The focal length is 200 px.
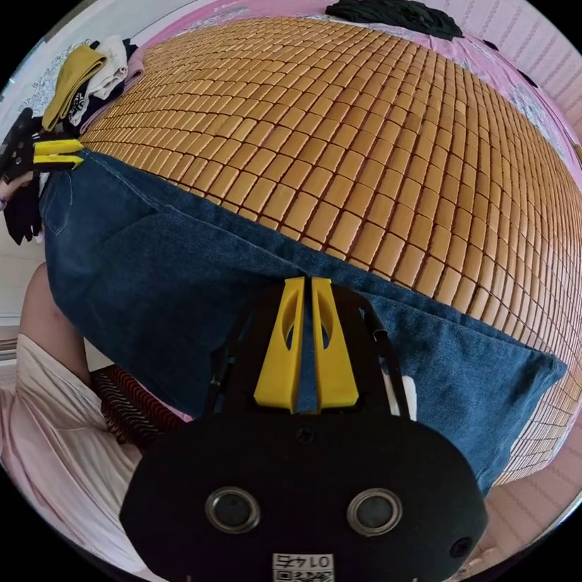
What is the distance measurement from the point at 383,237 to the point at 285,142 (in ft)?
0.57

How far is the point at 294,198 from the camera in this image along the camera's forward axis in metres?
0.21

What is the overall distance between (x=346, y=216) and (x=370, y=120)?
0.16 metres

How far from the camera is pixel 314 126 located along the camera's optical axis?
0.21 m

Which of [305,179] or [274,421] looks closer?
[274,421]

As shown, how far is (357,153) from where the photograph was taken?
201mm

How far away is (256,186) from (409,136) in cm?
22.3

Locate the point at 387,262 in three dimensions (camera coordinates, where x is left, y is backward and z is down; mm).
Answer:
(-102, -192, -29)

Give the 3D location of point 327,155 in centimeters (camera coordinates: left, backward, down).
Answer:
(-4.2, -20.6, -16.5)

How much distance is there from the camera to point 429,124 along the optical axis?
0.18 metres

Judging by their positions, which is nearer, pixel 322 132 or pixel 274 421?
pixel 274 421

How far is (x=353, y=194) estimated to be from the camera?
20.0 centimetres

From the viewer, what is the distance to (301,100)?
0.21m

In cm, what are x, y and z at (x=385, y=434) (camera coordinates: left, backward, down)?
(-2.5, -4.3, 4.0)

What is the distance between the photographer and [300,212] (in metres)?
0.20

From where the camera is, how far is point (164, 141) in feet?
0.77

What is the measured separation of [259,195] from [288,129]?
111 millimetres

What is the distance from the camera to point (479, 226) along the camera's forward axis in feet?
0.56

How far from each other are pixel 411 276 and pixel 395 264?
23mm

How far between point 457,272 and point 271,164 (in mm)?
257
